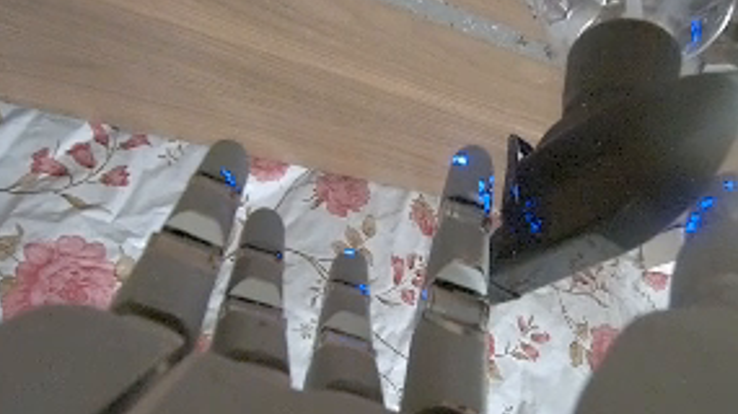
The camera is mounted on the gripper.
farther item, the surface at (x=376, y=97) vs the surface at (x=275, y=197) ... surface at (x=275, y=197)
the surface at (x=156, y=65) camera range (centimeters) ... 47
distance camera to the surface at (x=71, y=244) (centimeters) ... 51
